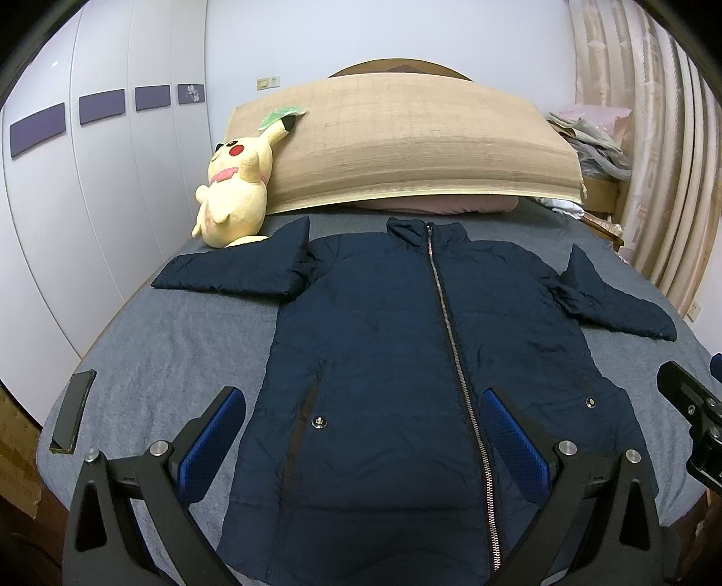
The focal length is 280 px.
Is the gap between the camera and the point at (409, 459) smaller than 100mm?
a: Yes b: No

b

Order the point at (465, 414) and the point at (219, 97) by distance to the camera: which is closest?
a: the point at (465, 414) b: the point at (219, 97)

a

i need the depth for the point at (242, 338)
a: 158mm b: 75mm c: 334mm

c

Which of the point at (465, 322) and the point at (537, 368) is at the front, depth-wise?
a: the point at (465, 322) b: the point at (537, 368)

b

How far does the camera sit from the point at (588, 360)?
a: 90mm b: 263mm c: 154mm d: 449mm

b

